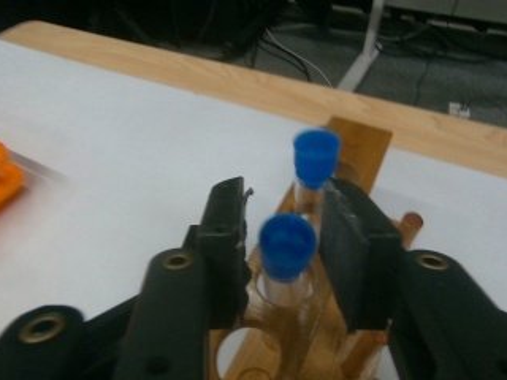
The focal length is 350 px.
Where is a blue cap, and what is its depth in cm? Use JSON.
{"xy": [285, 233], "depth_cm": 8.5}
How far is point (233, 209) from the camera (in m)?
0.085
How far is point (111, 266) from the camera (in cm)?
23.5
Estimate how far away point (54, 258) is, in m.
0.241
